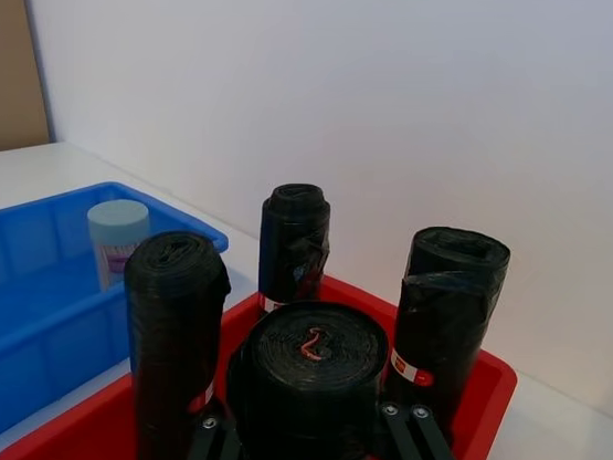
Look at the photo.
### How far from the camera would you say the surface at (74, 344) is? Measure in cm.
28.5

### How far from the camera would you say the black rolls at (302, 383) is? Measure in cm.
12.1

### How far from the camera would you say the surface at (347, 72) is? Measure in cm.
37.9

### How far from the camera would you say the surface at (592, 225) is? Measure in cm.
30.1

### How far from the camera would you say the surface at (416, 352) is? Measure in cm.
22.3

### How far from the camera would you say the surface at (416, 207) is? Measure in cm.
37.9

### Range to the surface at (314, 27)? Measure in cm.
38.4

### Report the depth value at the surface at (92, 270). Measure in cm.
42.6

